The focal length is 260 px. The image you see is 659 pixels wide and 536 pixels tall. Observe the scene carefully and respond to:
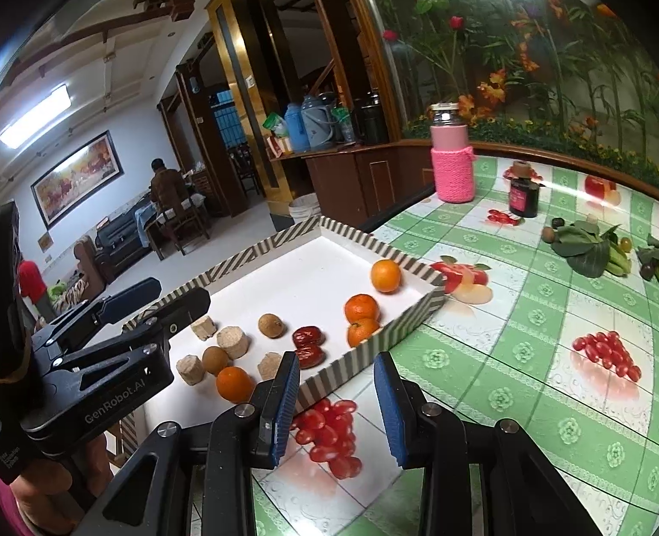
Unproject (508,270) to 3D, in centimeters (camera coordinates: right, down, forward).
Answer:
(21.4, -0.1, 26.4)

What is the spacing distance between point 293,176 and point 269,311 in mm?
1954

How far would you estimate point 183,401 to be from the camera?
206 mm

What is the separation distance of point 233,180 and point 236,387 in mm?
3819

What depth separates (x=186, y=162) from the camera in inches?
158.73

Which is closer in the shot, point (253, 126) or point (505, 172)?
point (505, 172)

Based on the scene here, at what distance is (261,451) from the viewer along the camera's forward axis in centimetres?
6.2

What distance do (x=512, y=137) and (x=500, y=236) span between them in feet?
3.312

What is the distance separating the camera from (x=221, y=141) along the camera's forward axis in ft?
10.516

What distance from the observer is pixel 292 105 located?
1.525 metres

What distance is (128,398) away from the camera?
73 mm

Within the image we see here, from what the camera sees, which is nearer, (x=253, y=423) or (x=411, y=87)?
(x=253, y=423)

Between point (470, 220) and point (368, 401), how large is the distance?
0.335 m

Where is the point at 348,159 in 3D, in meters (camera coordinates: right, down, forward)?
(0.108, -0.618, 1.405)

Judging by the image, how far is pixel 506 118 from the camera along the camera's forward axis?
2.934 feet

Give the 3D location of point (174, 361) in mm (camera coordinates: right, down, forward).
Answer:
(-179, 103, 251)

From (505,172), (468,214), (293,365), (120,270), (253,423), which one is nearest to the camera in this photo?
(253,423)

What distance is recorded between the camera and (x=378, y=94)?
1270 millimetres

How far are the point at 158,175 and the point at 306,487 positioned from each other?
11.185ft

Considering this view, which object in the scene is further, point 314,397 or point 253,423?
point 314,397

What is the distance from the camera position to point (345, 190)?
5.165ft

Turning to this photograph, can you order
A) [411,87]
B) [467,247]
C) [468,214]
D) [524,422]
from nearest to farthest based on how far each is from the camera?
[524,422] < [467,247] < [468,214] < [411,87]

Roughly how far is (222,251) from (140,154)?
10.390 feet
